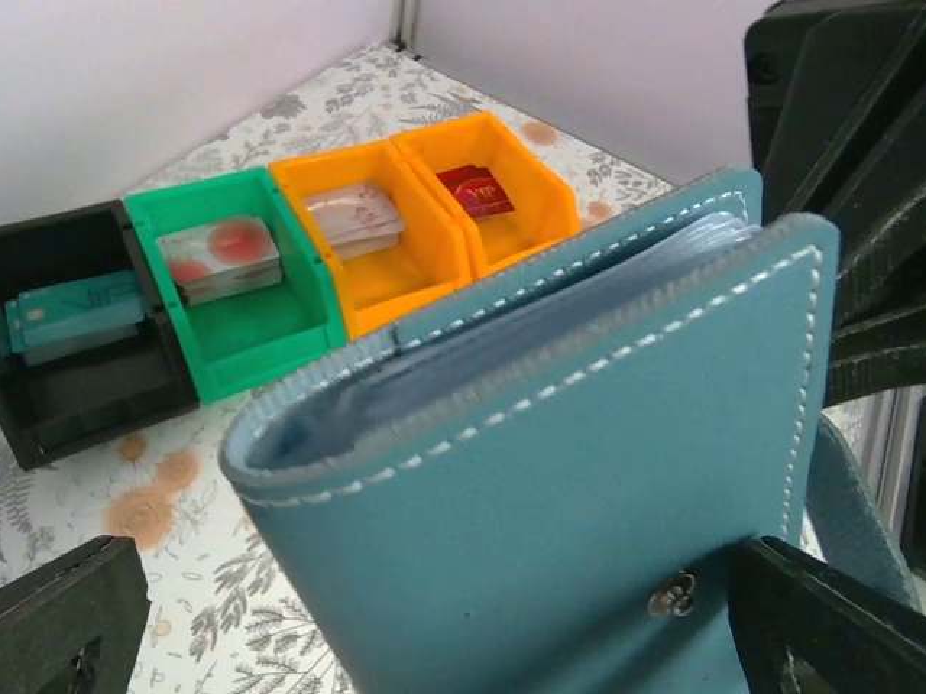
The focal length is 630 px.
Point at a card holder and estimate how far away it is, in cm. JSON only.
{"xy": [536, 479], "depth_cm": 6.7}
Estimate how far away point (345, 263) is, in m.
0.592
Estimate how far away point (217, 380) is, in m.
0.461
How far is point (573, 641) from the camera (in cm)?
8.5
